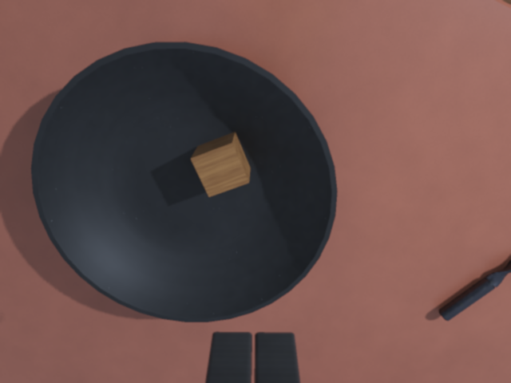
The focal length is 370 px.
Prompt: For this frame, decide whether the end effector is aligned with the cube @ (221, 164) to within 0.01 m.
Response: No.

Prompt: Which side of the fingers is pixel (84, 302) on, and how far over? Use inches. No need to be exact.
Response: Left: 5 in.

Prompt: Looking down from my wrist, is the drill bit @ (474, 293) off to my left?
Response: No.

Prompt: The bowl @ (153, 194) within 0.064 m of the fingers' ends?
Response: No.

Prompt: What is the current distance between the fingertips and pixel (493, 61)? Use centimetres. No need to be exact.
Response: 20 cm.

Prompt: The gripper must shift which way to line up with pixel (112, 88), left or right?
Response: Left.

